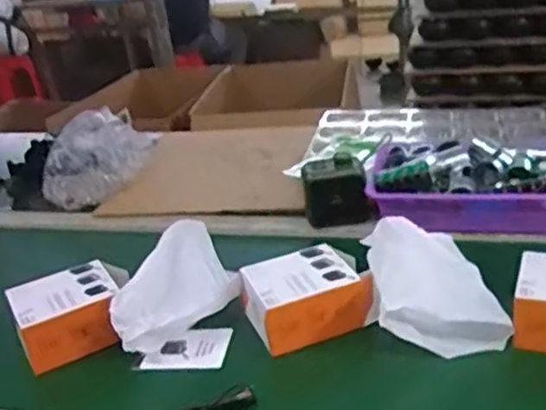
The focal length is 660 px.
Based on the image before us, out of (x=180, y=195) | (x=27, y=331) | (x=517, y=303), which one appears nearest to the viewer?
(x=517, y=303)

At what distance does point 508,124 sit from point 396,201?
1.659ft

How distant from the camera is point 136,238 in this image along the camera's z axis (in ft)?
3.473

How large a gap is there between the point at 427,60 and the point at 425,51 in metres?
0.038

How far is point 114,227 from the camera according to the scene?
1.087 m

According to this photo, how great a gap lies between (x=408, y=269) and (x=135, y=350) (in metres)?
0.308

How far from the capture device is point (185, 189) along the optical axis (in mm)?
1150

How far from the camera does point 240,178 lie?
3.945ft

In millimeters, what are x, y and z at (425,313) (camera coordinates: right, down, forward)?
(154, 110, 666)

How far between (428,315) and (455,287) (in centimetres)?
6.2

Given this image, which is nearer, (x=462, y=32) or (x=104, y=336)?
(x=104, y=336)

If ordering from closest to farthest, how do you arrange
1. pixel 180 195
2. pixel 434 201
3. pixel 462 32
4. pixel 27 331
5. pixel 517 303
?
1. pixel 517 303
2. pixel 27 331
3. pixel 434 201
4. pixel 180 195
5. pixel 462 32

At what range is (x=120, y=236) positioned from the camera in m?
1.068

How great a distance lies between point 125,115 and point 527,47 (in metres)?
1.648

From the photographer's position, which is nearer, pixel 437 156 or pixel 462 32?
pixel 437 156

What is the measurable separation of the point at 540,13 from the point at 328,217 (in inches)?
68.14

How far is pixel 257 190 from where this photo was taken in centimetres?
118.0

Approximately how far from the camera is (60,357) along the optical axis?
74.7cm

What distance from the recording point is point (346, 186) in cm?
94.7

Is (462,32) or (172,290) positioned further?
(462,32)

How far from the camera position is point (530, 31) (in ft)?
7.707

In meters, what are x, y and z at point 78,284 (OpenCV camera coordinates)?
(-0.227, 0.092, 0.789)

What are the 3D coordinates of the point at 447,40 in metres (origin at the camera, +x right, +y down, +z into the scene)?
(0.658, -0.620, 2.470)
